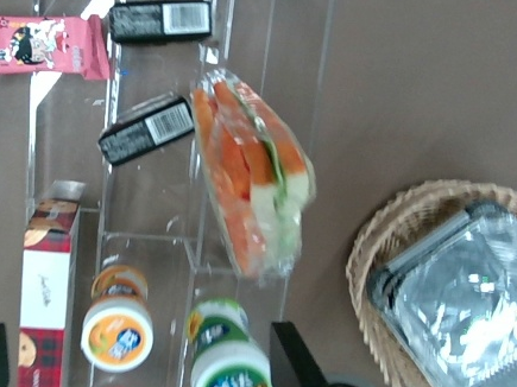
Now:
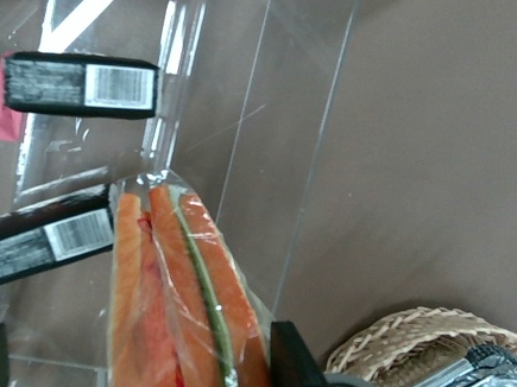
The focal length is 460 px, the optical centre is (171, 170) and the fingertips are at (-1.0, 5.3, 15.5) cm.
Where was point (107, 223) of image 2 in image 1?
[186, 113]
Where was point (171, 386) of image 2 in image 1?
[241, 167]
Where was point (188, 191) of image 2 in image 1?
[239, 82]
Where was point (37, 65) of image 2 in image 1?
[130, 9]
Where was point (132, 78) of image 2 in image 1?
[194, 11]
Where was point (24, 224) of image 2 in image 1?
[130, 120]
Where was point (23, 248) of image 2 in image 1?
[132, 137]
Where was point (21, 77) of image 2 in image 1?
[121, 19]
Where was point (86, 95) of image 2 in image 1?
[164, 26]
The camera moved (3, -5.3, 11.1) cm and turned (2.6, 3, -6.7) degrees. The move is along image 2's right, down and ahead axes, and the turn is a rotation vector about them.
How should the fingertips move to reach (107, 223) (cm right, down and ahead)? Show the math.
Same point in image 1: (186, 113)
Lens distortion: small
With the camera's turn undone = (186, 113) rotated by (-2.6, -3, 6.7) degrees = (167, 135)
Parallax in y = 135 - 223 = -88 px
Pixels from centre = 135 - 170 = -35 px
Depth = (focal length × move down - pixels from centre × move ahead) / parallax = (460 × (-5.3) - (-35) × 11.1) / (-88) = (-2438 - (-388.5)) / (-88) = -2049.5 / (-88) = 23.3 cm
Right of the camera = (x - centre x) × depth / focal length = (107 - 171) × 23.3 / 460 = -3.2 cm
Down from the camera = (y - centre y) × depth / focal length = (223 - 170) × 23.3 / 460 = 2.7 cm
From the fingertips = (right, down, depth) - fingertips = (-3.2, 2.7, 23.3) - (-1.0, 5.3, 15.5) = (-2.2, -2.6, 7.8) cm
Between the fingers? no
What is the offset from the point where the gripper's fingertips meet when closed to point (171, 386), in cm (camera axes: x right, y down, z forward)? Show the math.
Same point in image 1: (241, 167)
Lens distortion: small
With the camera's turn undone = (241, 167) rotated by (-2.6, -3, 6.7) degrees = (215, 195)
Parallax in y = 195 - 386 = -191 px
Pixels from centre = 195 - 170 = 25 px
Depth = (focal length × move down - pixels from centre × move ahead) / parallax = (460 × (-5.3) - 25 × 11.1) / (-191) = (-2438 - 277.5) / (-191) = -2715.5 / (-191) = 14.2 cm
Right of the camera = (x - centre x) × depth / focal length = (171 - 171) × 14.2 / 460 = 0.0 cm
Down from the camera = (y - centre y) × depth / focal length = (386 - 170) × 14.2 / 460 = 6.7 cm
From the fingertips = (right, down, depth) - fingertips = (0.0, 6.7, 14.2) - (-1.0, 5.3, 15.5) = (1.0, 1.4, -1.3) cm
Between the fingers? maybe
